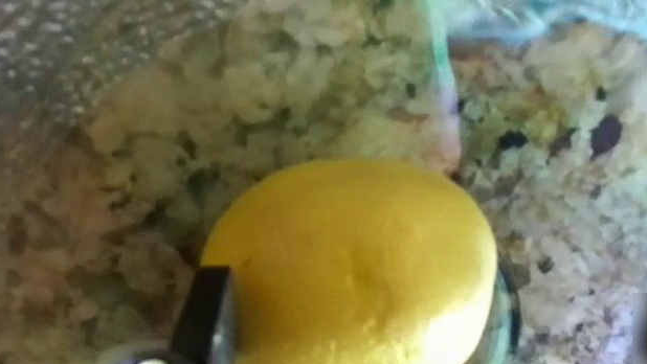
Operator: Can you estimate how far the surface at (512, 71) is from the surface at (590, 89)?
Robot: Approx. 2.3 centimeters
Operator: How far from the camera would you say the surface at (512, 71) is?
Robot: Approx. 20.3 centimeters
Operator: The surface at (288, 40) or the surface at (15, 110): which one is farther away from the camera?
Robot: The surface at (288, 40)
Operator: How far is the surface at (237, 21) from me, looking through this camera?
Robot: Approx. 19.0 centimeters
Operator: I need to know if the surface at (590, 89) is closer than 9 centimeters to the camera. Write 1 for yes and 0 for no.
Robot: 0
